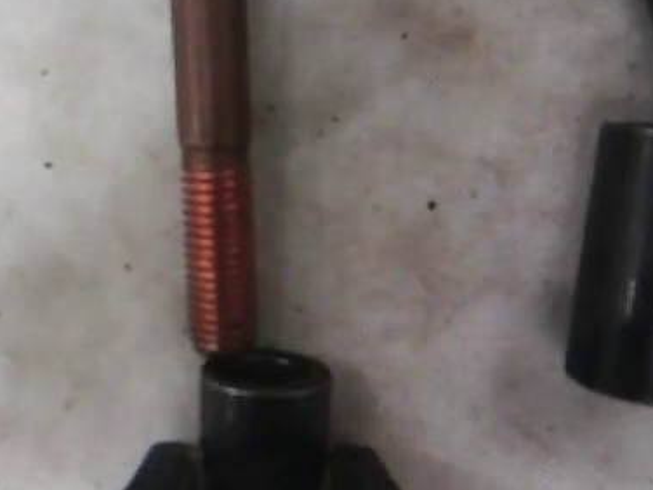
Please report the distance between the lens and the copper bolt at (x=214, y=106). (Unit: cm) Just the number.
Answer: 10.7
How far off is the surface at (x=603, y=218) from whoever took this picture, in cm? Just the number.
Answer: 11.1
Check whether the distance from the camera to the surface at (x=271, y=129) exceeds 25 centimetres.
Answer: no
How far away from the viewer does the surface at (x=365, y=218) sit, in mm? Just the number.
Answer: 120
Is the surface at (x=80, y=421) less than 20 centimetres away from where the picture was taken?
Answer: yes
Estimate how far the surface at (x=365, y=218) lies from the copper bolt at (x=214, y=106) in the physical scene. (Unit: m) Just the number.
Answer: 0.027
